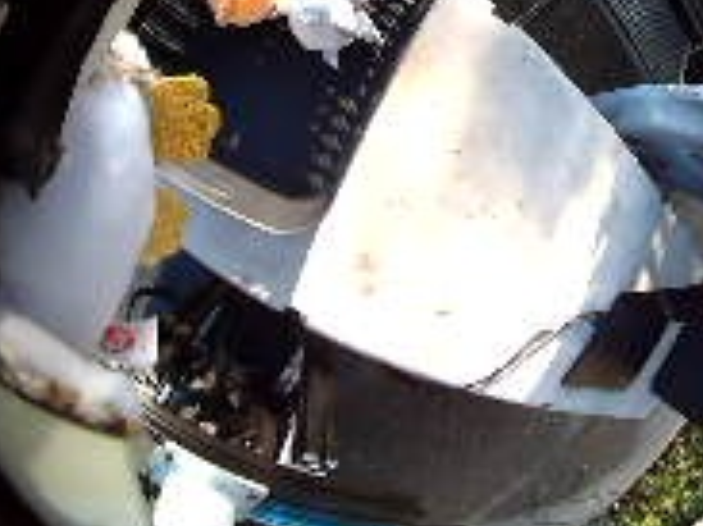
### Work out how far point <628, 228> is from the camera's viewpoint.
0.449 metres.

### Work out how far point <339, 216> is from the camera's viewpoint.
0.407 metres.

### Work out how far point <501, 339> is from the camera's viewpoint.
0.502 metres.

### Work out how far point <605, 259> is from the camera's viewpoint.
0.464 metres.

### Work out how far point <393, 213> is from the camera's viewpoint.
0.407 metres.

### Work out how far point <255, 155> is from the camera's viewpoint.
0.367 metres.

